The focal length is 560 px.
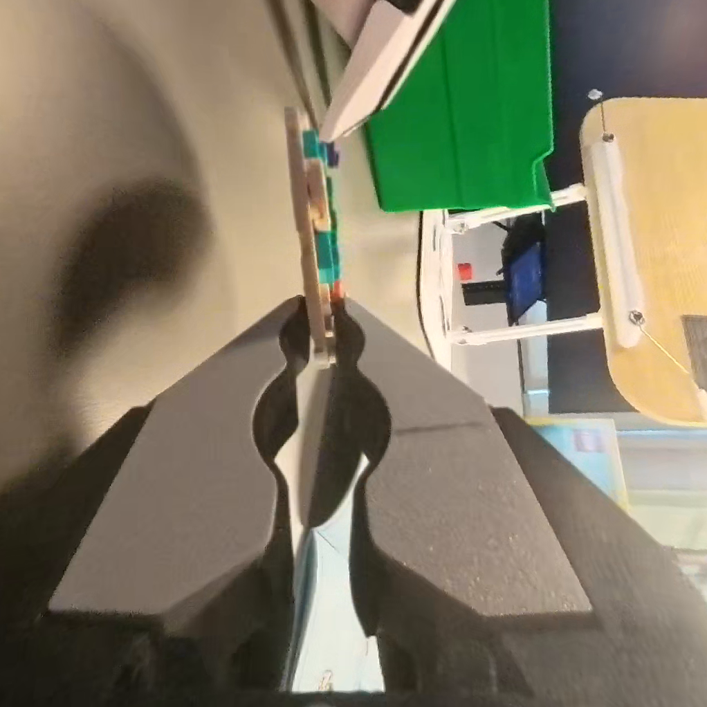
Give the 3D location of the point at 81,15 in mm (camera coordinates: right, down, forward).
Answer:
(-58, -71, 113)

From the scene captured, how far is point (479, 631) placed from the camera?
0.06m

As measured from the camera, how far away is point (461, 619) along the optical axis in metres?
0.07

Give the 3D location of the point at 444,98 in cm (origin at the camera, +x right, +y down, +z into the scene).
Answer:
(4.8, -14.0, 30.9)

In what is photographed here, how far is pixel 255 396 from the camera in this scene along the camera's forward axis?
97mm

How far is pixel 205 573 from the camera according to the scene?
2.67 inches

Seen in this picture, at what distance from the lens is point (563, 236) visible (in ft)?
5.44

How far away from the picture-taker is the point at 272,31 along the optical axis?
20.8cm

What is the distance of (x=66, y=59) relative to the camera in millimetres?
108

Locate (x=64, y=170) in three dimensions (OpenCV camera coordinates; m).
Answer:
(-0.057, -0.036, 0.106)

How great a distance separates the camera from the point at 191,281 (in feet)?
0.48

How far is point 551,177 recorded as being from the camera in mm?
1499
